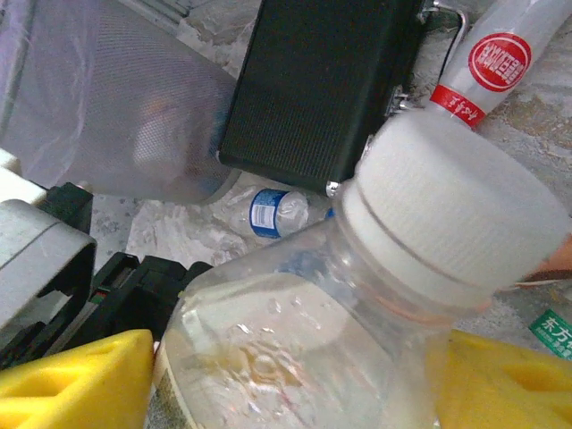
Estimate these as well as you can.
Operator: What is the distance between the camera and the wide white cap at (445, 210)?
[A] 1.3 centimeters
[B] 5.8 centimeters
[C] 12.1 centimeters
[D] 2.8 centimeters
Robot: B
Operator: What does the arm have to do, in the gripper's frame, to bring its fingertips to the black case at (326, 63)?
[A] right by 3.9 centimeters, up by 6.1 centimeters, forward by 30.3 centimeters
[B] right by 3.9 centimeters, down by 6.1 centimeters, forward by 30.3 centimeters
[C] left by 3.9 centimeters, down by 6.1 centimeters, forward by 30.3 centimeters
[D] left by 3.9 centimeters, up by 6.1 centimeters, forward by 30.3 centimeters
Robot: A
Operator: Check whether the wide white cap at (445, 210) lies right of the TCP.
[A] No
[B] Yes
Robot: B
